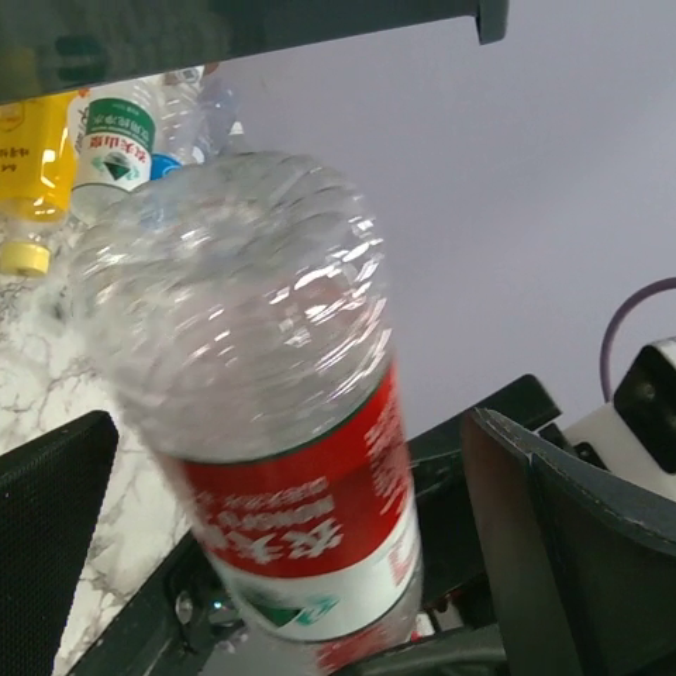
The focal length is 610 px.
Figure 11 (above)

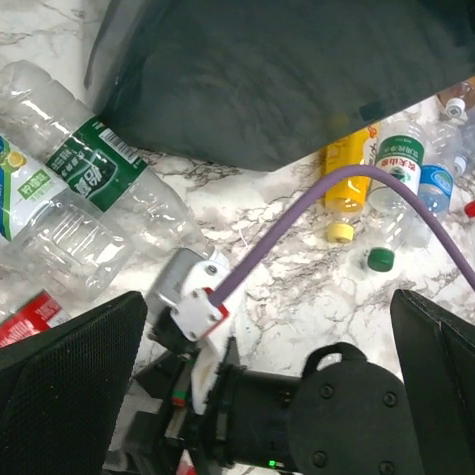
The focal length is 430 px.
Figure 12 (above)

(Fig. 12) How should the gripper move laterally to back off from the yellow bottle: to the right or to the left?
left
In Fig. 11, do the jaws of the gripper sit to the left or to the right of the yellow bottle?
right
